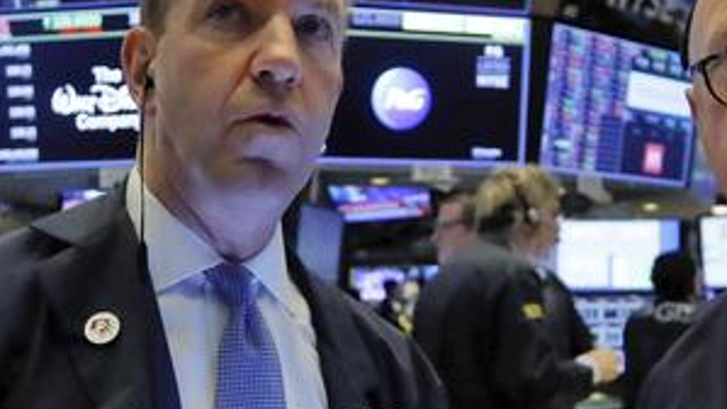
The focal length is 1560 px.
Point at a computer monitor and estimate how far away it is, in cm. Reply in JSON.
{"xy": [431, 91], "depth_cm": 233.6}
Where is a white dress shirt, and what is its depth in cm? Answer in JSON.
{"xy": [198, 393], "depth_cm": 98.7}
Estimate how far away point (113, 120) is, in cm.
222.8
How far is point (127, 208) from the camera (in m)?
1.046
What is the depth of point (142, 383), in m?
0.941
